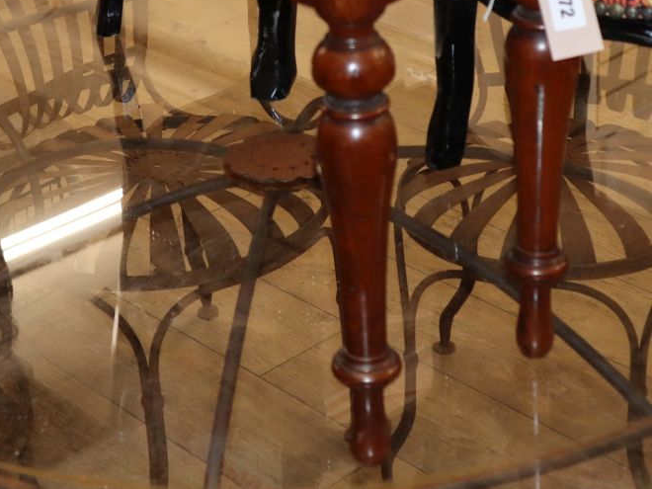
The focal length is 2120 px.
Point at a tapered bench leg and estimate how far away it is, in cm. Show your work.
Pixel: (360, 215)
Edge pixels: (348, 22), (371, 460)
Size in the image = √((371 - 348)² + (460 - 22)²) = 439 px
Real size ≈ 35.2 cm
Depth = focal length · real size / size in the image = 2120 · 35.2 / 439 = 170.0 cm
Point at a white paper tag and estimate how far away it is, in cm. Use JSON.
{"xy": [566, 7], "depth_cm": 178.0}
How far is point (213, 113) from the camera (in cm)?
246.6
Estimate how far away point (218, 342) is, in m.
1.995
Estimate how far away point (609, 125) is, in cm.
234.2
